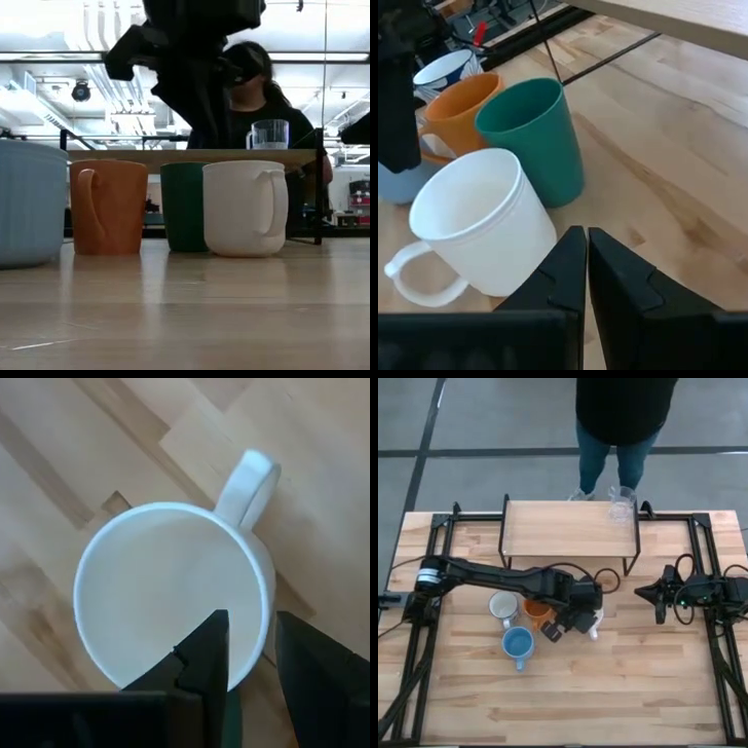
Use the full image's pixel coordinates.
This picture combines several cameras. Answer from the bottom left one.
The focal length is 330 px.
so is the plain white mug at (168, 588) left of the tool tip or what Yes.
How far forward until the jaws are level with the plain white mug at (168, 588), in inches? Approx. 2.7 inches.
